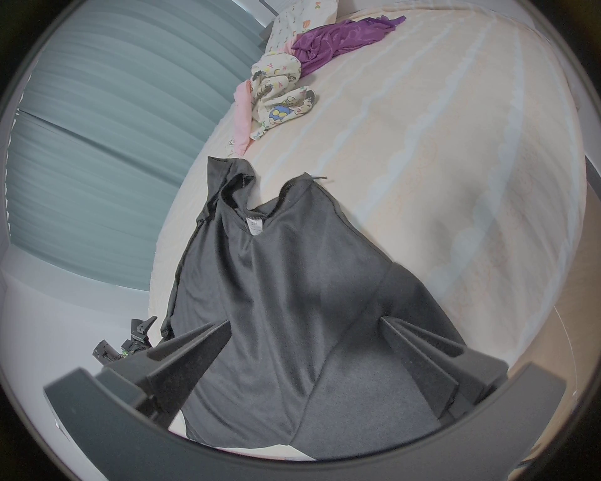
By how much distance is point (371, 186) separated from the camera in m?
0.126

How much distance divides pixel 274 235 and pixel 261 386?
0.161 m

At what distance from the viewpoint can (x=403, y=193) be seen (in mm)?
107

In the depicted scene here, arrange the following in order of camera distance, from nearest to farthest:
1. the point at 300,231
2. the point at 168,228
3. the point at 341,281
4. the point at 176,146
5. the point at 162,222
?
the point at 341,281, the point at 300,231, the point at 168,228, the point at 176,146, the point at 162,222

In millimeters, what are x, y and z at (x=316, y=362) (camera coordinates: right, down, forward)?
(12, 92, 106)

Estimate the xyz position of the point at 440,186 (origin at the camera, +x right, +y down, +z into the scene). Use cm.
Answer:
(9.9, -3.8, 8.9)

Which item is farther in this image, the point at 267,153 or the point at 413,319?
the point at 267,153

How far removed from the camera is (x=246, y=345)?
0.516 feet

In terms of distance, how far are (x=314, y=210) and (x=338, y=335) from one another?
10.4cm

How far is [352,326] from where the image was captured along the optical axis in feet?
0.324

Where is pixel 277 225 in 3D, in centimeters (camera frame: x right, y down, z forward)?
(-2.4, -1.6, 16.8)

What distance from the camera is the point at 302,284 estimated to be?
5.27 inches

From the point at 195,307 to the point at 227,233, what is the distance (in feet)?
0.545

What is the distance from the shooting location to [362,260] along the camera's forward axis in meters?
0.110

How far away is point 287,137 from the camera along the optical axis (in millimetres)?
232

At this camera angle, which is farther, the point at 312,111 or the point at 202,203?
the point at 202,203

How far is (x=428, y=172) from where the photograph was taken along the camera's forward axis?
0.097 metres

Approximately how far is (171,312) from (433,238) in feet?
1.866

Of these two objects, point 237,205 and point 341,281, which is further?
point 237,205

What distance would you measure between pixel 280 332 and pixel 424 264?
12.3 cm

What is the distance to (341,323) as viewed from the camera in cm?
10.4

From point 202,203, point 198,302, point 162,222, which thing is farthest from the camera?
point 162,222

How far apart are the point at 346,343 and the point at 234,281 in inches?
6.09
